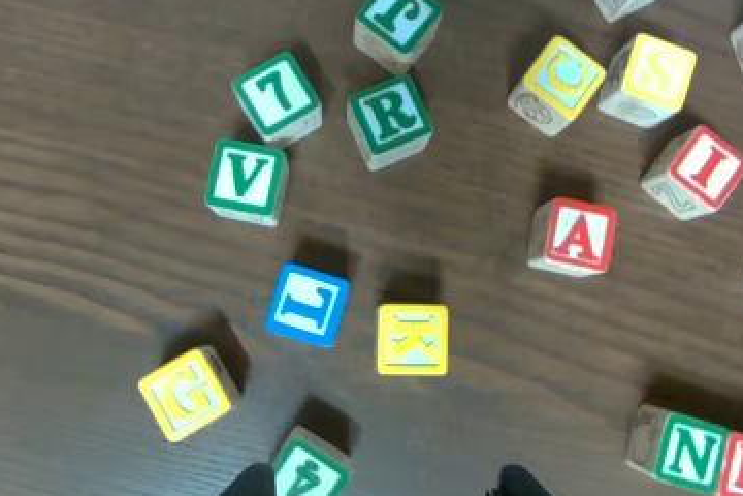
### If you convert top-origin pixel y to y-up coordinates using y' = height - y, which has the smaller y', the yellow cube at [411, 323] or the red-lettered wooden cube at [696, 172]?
The yellow cube

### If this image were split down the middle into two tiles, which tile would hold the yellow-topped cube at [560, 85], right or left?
Right

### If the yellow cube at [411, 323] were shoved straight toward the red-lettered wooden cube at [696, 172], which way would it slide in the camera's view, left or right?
Right

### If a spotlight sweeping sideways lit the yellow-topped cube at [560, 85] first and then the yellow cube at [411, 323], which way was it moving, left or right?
Left

